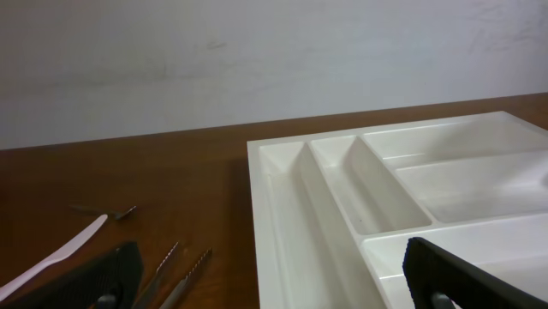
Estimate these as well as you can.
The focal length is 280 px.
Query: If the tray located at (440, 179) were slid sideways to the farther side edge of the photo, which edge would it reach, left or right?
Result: left
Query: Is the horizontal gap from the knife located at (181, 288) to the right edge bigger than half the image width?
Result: yes
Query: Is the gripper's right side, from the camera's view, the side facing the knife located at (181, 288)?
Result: no
